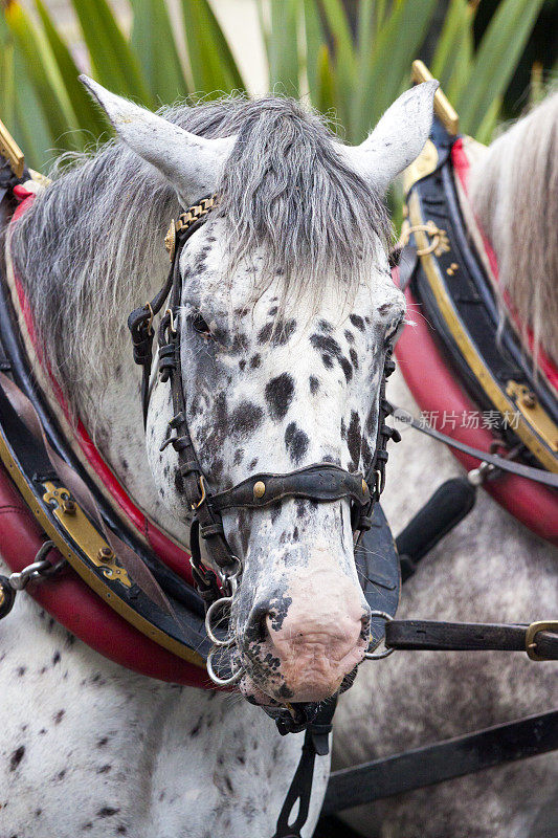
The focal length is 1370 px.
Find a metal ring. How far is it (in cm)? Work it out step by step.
Pixel: (386, 651)
Opposite edges: (377, 660), (383, 611)
Apparent size = sqrt((383 - 377)**2 + (660 - 611)**2) = 49 px
True size ~ 5.4 cm
Distance = focal length * true size / apparent size = 1370 * 5.4 / 49 = 151.0 cm
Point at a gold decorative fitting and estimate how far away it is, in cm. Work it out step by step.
Pixel: (84, 533)
Opposite edges: (44, 482), (127, 587)
Apparent size = sqrt((127 - 44)**2 + (587 - 482)**2) = 134 px
True size ~ 15.1 cm
Distance = focal length * true size / apparent size = 1370 * 15.1 / 134 = 154.4 cm
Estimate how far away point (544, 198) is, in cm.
201.4
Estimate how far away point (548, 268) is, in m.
1.996
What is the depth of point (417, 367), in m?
2.027
